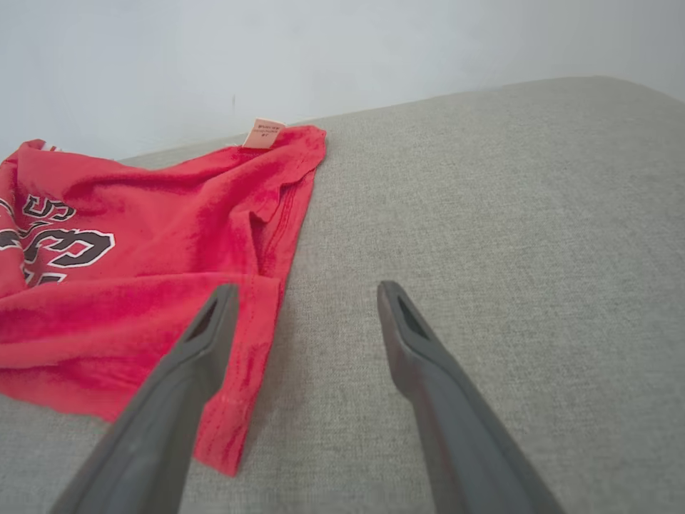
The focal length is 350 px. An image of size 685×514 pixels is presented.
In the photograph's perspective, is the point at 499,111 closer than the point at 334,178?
No

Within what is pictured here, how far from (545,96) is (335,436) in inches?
14.12

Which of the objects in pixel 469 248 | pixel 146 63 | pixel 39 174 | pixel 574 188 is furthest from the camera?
pixel 146 63

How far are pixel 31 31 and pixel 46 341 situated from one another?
0.558 m

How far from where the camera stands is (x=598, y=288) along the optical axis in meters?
0.161

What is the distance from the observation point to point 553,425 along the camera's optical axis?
0.123m

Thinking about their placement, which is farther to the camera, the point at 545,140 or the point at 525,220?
the point at 545,140

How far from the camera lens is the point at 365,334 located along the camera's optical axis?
0.528 feet

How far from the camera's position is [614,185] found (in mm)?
213

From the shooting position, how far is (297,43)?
0.499 meters

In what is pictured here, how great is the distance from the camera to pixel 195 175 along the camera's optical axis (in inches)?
10.80

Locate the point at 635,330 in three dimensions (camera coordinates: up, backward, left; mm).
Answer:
(-30, -143, -119)

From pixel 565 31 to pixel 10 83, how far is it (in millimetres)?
815

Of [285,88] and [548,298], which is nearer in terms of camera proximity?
[548,298]

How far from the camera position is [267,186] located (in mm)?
256

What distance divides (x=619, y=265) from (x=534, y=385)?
0.261 ft

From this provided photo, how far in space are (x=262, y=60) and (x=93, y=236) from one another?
14.88 inches

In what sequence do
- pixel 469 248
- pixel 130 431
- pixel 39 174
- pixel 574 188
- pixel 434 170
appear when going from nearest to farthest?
pixel 130 431 → pixel 469 248 → pixel 574 188 → pixel 434 170 → pixel 39 174

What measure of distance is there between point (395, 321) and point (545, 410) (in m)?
0.078

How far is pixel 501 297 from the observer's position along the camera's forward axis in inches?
6.46

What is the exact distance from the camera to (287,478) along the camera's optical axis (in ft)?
0.404

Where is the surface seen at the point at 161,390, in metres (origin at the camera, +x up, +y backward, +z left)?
(-0.027, -0.068, 0.037)

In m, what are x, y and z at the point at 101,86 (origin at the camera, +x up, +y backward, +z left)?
(0.262, -0.528, 0.368)
